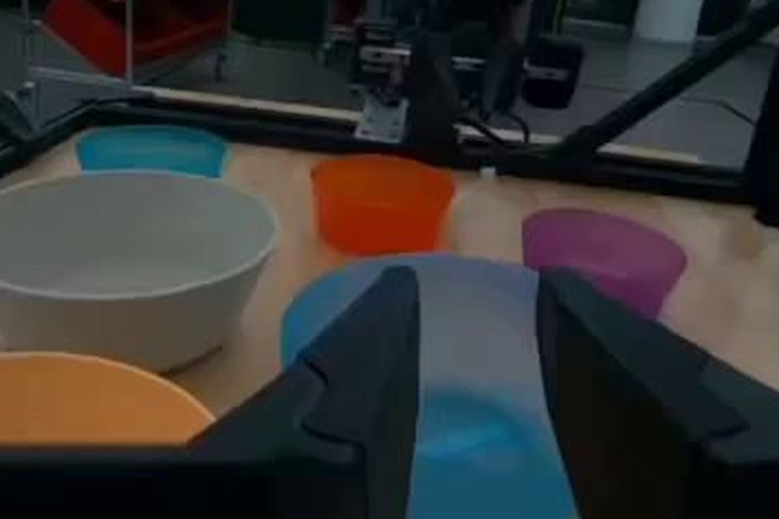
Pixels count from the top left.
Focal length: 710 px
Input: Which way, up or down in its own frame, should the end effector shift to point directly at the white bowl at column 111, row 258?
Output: down
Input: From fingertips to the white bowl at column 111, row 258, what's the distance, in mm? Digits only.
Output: 425
